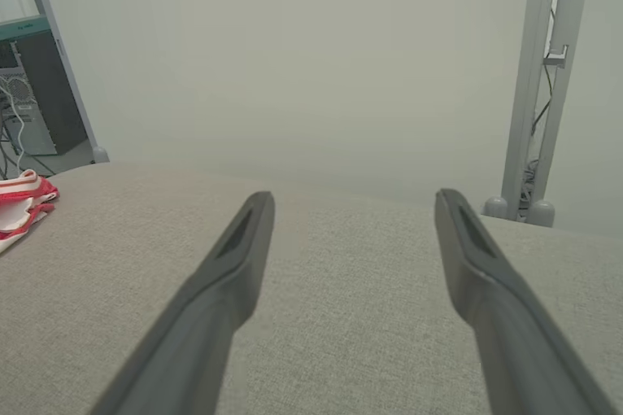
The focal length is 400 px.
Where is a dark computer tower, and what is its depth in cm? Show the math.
Position in the image: (23, 60)
Opposite edges: (11, 39), (50, 153)
Size in the image = √((50 − 11)² + (153 − 39)²) = 120 px
Actual size ≈ 44.9 cm
Distance = focal length × actual size ÷ size in the image = 400 × 44.9 ÷ 120 = 149.7 cm
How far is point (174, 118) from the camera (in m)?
0.887
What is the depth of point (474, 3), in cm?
59.1
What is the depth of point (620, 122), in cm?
59.5
